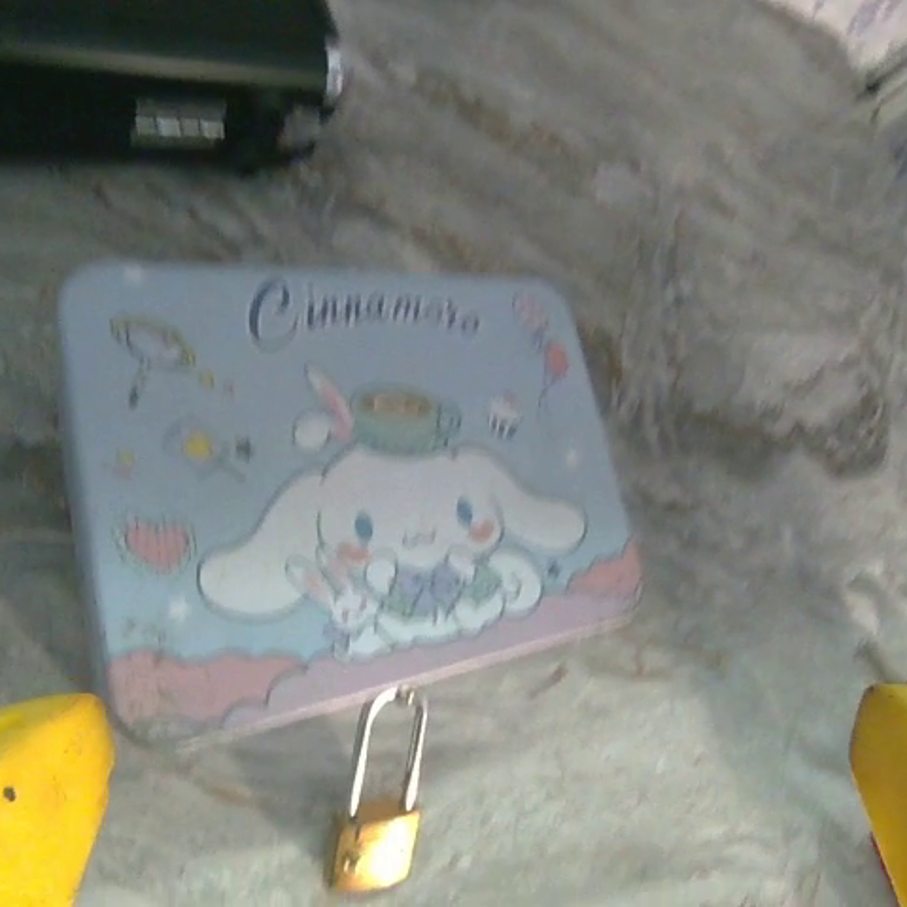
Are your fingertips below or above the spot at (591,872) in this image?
The fingertips appear above the spot at (591,872) in the image.
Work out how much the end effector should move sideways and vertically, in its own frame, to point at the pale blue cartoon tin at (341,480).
The gripper should go 3.9 centimetres left and 2.9 centimetres down.
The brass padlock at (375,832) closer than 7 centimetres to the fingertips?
No
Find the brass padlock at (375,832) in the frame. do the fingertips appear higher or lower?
The fingertips are higher in the frame.
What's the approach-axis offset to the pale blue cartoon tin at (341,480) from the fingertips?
Around 12.3 centimetres to go.
